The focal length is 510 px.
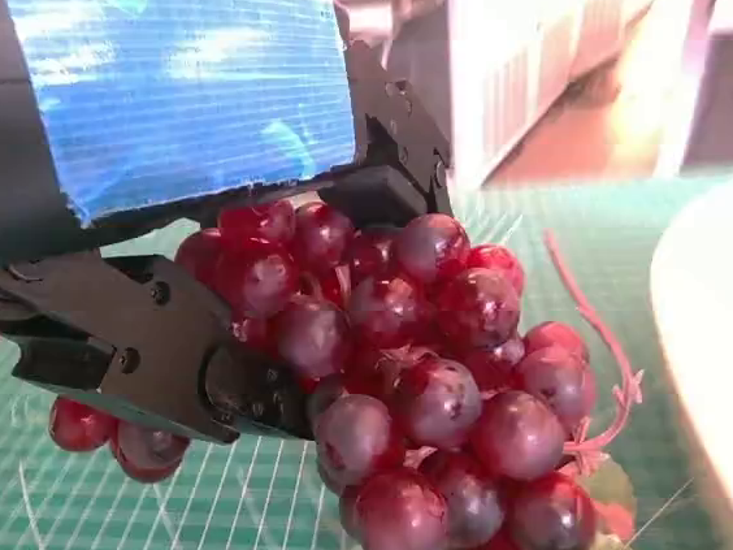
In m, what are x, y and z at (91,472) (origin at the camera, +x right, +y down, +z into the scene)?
(-0.104, 0.075, 0.191)

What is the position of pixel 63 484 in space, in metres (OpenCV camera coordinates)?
(-0.114, 0.079, 0.188)

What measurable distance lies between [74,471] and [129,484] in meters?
0.026

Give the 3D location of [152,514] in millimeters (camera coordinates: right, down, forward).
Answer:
(-74, 82, 174)

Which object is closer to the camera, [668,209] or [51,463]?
[51,463]

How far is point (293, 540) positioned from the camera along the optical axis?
6.30 inches

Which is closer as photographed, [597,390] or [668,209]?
[597,390]

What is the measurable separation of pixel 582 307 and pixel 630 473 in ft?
0.282

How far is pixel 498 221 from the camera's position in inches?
12.02

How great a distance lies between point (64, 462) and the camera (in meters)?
0.197

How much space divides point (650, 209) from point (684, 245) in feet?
0.503

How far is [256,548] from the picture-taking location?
0.523ft

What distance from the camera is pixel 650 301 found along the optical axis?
0.232 meters

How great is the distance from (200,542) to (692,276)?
17.7 centimetres

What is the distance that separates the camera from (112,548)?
0.166m

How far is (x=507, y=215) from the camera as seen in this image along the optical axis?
311mm

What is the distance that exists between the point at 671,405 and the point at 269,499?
14.7 centimetres

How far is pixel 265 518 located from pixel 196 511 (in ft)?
0.083

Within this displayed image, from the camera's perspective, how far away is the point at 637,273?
9.83 inches

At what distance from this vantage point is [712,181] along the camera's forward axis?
313 millimetres
